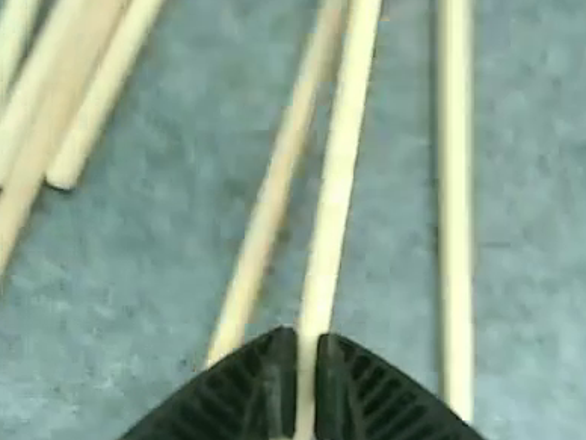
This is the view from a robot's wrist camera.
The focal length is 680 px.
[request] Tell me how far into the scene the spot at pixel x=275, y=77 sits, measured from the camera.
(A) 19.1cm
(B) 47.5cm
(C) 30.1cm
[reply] A
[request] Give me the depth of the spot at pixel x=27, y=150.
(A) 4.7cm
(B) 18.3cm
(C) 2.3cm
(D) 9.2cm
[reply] B
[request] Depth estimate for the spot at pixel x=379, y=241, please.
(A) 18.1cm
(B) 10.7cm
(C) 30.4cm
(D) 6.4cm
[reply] A
